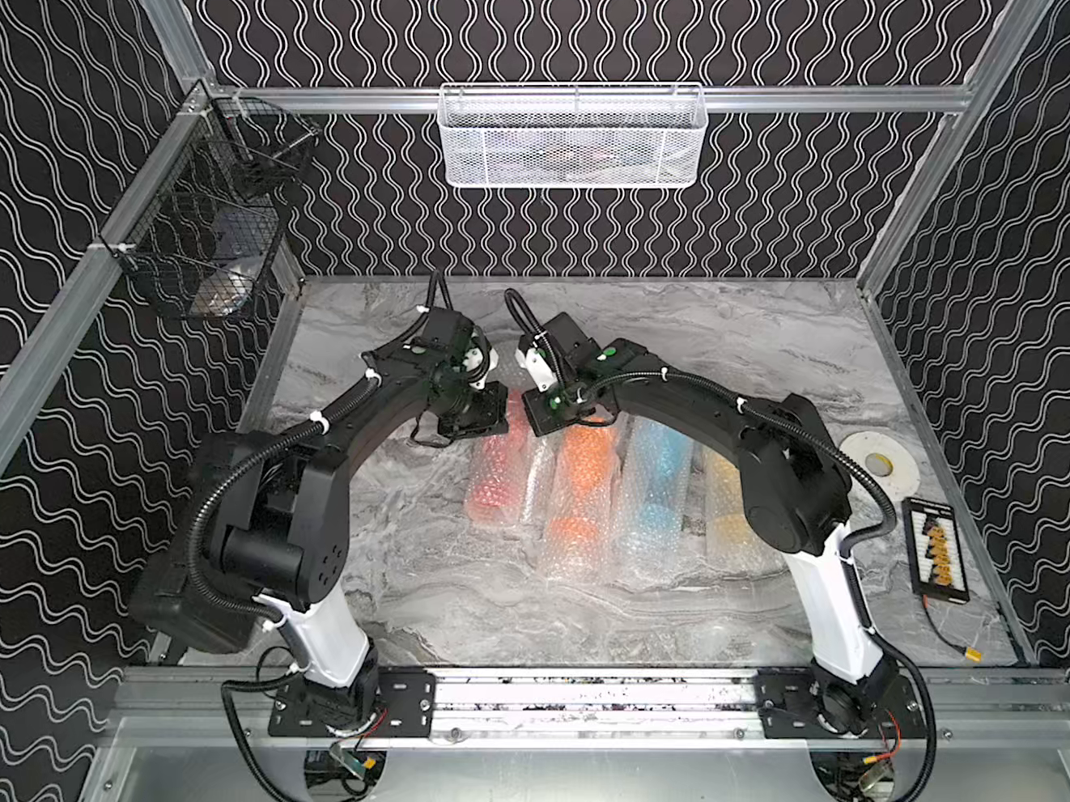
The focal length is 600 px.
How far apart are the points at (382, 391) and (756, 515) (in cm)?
38.3
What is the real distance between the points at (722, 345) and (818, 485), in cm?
58.0
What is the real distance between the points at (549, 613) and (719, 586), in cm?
24.5
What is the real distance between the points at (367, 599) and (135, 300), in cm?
50.9
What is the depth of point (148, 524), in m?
0.823
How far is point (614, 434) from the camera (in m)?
0.933
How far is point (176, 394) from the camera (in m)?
0.896
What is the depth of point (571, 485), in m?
0.862
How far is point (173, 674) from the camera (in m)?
0.802
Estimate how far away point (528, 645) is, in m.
0.809
